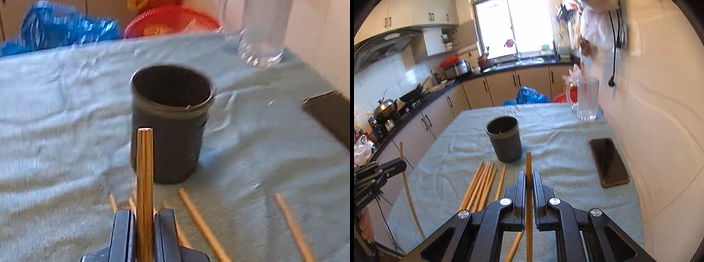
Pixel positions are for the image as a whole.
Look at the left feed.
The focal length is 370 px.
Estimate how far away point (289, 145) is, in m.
0.44
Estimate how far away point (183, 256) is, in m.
0.10
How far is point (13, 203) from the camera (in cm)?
35.5
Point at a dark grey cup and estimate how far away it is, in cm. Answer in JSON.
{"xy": [171, 131], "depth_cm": 33.9}
